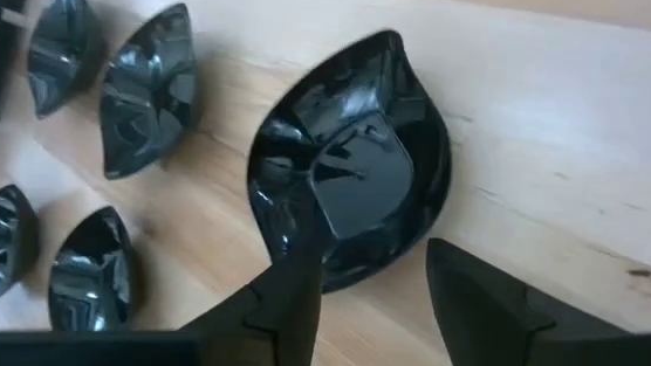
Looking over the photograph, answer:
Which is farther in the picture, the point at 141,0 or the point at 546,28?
the point at 141,0

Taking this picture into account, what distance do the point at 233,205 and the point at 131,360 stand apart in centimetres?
17.2

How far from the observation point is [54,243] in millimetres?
305

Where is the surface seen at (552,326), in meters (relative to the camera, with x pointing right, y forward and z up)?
(0.036, 0.059, -0.023)

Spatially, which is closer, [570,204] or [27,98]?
[570,204]

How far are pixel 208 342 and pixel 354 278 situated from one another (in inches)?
4.27

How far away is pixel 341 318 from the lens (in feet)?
0.545

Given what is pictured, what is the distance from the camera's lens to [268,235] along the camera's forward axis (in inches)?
6.23

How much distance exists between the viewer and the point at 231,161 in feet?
0.688

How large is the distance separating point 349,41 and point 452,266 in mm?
124

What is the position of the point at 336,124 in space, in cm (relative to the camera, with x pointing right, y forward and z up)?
(0.4, 14.3, 2.2)

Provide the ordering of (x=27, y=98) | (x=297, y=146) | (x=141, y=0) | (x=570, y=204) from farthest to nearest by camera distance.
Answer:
1. (x=27, y=98)
2. (x=141, y=0)
3. (x=297, y=146)
4. (x=570, y=204)

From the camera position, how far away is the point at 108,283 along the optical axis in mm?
233

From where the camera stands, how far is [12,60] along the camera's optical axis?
0.378m

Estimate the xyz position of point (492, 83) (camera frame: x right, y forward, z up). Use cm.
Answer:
(6.2, 14.1, 3.7)

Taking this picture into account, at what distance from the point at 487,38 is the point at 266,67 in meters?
0.109

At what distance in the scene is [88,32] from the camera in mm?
281

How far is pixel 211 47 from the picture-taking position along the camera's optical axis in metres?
0.227

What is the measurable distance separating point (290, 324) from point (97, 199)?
0.260 meters

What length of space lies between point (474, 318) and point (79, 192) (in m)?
0.304

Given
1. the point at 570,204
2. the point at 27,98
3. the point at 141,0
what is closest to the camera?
the point at 570,204

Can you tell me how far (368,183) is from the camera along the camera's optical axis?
13.7cm

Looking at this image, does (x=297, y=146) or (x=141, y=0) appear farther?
(x=141, y=0)
